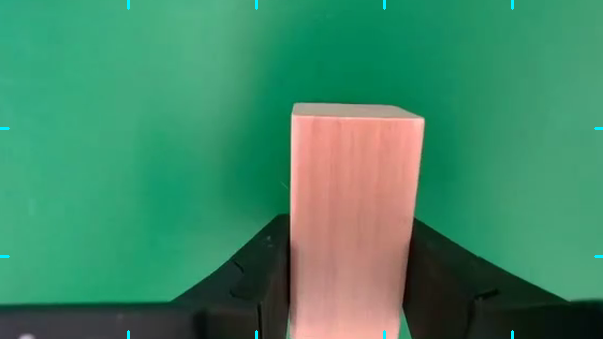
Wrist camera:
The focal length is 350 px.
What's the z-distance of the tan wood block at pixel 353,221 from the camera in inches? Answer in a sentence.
In camera coordinates, the tan wood block at pixel 353,221 has a depth of 3.2 in.
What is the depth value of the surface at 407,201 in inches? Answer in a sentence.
The surface at 407,201 lies at roughly 3.1 in from the camera.
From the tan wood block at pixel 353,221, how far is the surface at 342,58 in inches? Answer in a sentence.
The surface at 342,58 lies at a distance from the tan wood block at pixel 353,221 of about 1.9 in.
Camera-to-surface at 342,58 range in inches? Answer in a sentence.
From the lens, the surface at 342,58 is about 4.0 in away.
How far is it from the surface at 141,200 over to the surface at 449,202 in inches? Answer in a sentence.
The vector from the surface at 141,200 to the surface at 449,202 has a length of 3.9 in.
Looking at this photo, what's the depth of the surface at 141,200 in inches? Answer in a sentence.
As far as I can tell, the surface at 141,200 is 4.3 in from the camera.
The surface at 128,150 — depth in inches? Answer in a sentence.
Measured from the camera, the surface at 128,150 is 4.1 in away.
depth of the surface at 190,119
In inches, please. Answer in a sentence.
The distance between the camera and the surface at 190,119 comes out to 4.1 in.
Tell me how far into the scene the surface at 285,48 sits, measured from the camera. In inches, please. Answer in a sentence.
The distance between the camera and the surface at 285,48 comes out to 4.0 in.
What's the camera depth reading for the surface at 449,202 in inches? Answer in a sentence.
The estimated depth of the surface at 449,202 from the camera is 4.6 in.
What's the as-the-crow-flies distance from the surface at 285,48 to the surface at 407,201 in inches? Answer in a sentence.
Going straight from the surface at 285,48 to the surface at 407,201 covers 2.2 in.
